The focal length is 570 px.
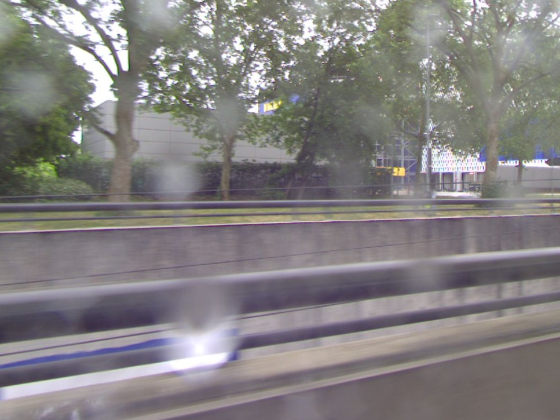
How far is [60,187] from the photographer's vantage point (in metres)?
38.2

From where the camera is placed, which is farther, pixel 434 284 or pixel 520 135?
pixel 520 135

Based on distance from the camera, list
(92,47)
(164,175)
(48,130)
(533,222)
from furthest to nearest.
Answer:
(164,175)
(48,130)
(92,47)
(533,222)

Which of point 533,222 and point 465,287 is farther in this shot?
point 533,222

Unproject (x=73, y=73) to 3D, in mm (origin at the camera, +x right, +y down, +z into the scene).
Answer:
(-9675, -6162, 26897)

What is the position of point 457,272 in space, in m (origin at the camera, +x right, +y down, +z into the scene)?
(4.12, 1.39, 13.14)

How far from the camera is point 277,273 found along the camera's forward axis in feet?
35.7

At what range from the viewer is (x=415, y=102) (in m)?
55.6

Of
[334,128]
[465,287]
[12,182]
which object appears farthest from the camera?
[334,128]

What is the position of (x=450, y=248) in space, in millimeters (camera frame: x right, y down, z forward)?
(3923, 856, 13005)

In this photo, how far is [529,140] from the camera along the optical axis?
188 ft

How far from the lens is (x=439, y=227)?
41.9ft

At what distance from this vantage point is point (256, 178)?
5460 cm

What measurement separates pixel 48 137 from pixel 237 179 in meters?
16.0

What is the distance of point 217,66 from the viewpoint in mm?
32952

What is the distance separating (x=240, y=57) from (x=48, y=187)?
15074 millimetres

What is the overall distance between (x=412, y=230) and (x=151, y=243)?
5.78 metres

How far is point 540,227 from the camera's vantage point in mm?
14475

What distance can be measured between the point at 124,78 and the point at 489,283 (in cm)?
1547

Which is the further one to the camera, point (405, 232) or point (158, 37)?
point (158, 37)

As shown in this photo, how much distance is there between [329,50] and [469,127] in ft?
50.8

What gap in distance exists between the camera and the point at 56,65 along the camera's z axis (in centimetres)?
2418

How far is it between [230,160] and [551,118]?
29583 millimetres
